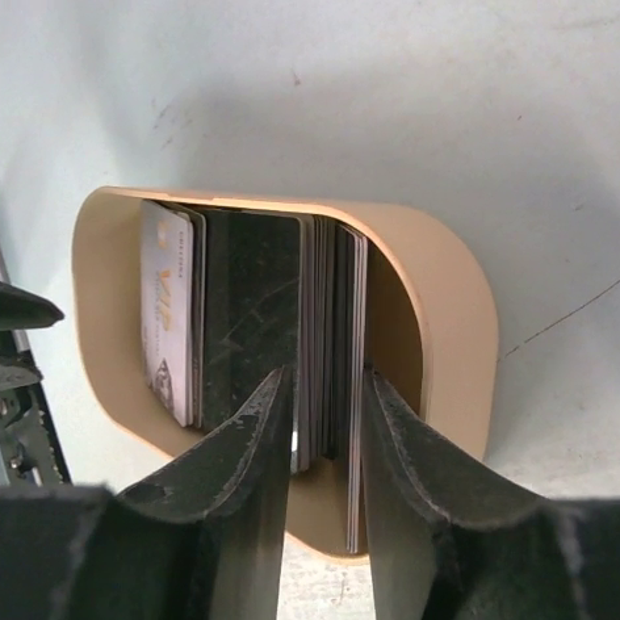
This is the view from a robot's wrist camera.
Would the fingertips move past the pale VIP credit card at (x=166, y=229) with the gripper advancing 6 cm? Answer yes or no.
no

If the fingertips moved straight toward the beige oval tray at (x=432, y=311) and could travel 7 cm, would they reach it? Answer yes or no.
yes

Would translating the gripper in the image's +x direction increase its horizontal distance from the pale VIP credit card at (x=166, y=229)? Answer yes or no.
yes

